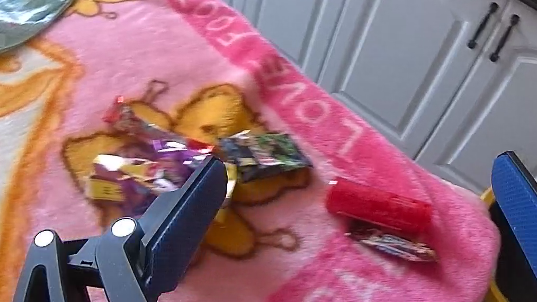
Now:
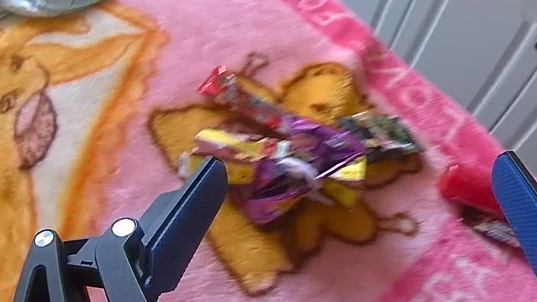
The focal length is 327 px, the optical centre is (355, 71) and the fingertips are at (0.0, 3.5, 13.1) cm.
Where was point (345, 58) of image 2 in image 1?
[239, 77]
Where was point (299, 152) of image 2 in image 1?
[168, 174]
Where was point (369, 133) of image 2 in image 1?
[249, 151]
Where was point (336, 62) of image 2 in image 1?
[229, 83]
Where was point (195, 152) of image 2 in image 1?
[93, 175]
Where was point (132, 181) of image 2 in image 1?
[49, 202]
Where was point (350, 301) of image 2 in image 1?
out of view
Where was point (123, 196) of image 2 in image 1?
[42, 214]
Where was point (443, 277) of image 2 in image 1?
[325, 292]
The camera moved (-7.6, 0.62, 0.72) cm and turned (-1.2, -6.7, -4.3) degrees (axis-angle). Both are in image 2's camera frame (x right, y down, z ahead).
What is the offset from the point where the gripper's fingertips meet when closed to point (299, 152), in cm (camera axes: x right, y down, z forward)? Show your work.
Same point in image 1: (168, 174)
Lens distortion: too large to triangulate
Estimated depth ≈ 19.8 cm
Right of the camera ≈ -3.5 cm
Down from the camera ≈ 5.1 cm
From the fingertips = (right, down, depth) - fingertips = (-3.5, 5.1, 19.8) - (0.0, 3.5, 13.1) = (-3.5, 1.6, 6.7) cm
Between the fingers? no
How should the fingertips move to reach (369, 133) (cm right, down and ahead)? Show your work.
Same point in image 1: (249, 151)
Lens distortion: too large to triangulate
Estimated depth ≈ 26.8 cm
Right of the camera = (x - centre x) * depth / focal length = (369 - 355) * 26.8 / 327 = 1.1 cm
Down from the camera = (y - centre y) * depth / focal length = (133 - 71) * 26.8 / 327 = 5.1 cm
From the fingertips = (right, down, depth) - fingertips = (1.1, 5.1, 26.8) - (0.0, 3.5, 13.1) = (1.1, 1.6, 13.7) cm
Between the fingers? no
